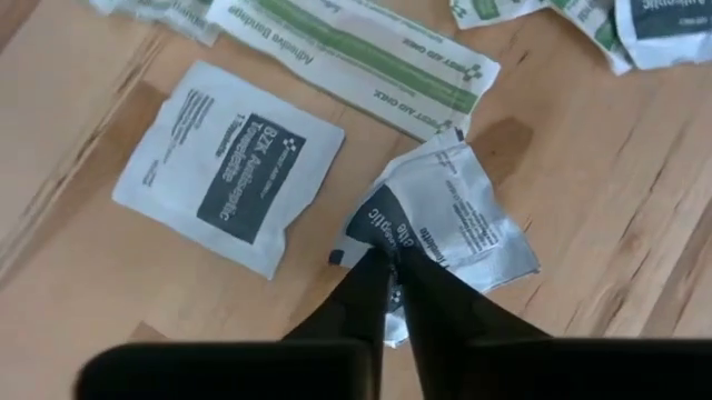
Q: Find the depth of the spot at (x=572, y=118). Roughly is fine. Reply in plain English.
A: It's about 9 centimetres away.
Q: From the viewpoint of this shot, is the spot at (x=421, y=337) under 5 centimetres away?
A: No
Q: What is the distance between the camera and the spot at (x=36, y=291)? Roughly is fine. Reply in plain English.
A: 9 centimetres from the camera.
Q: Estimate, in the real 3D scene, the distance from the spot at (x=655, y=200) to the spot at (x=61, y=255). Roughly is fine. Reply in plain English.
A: Around 15 centimetres.
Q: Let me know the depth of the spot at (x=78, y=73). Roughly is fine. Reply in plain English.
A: 9 centimetres, roughly.
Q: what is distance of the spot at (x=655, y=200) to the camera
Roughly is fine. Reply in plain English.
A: Close to 9 centimetres.
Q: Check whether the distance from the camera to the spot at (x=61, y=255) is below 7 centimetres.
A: No
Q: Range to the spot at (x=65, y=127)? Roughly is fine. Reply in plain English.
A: Estimated at 9 centimetres.
